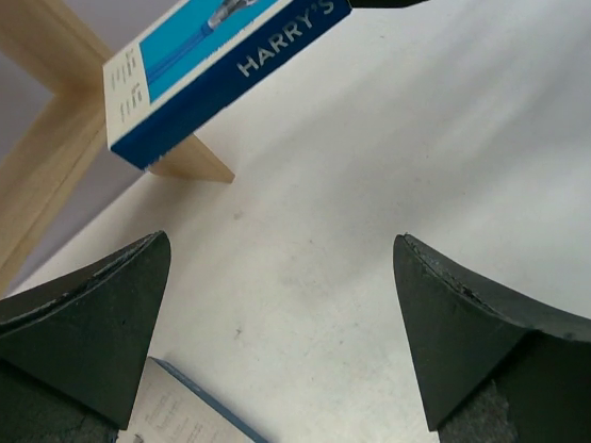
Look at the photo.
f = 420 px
Operator: Determine whether the box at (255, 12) is within 10 centimetres of the end-effector fingertips.
1: Yes
2: No
Robot: 2
